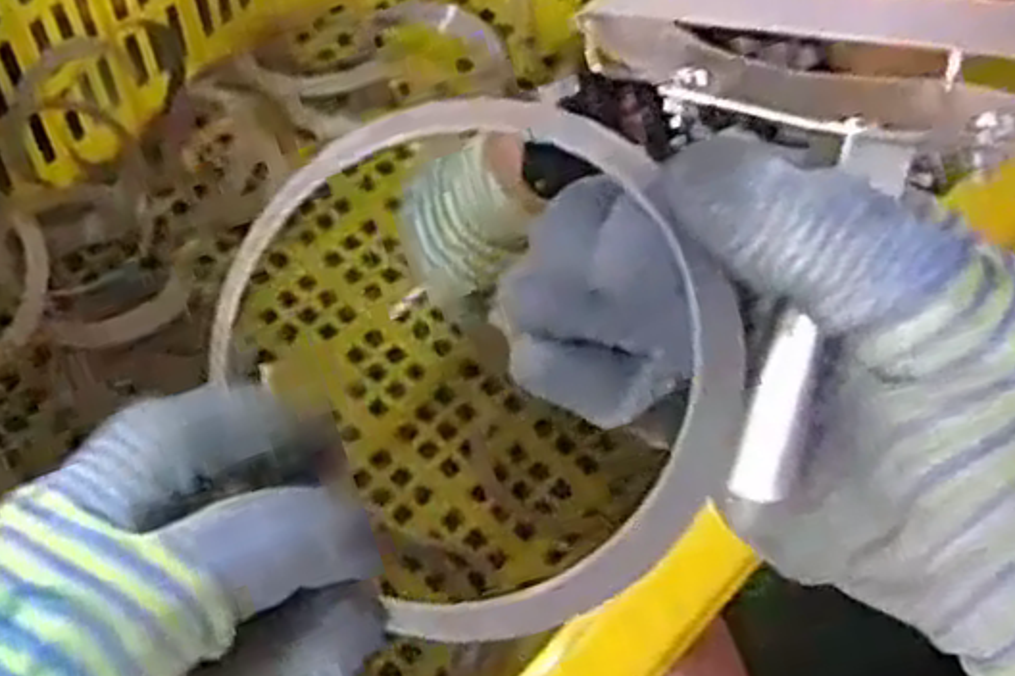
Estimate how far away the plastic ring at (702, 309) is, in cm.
27.0
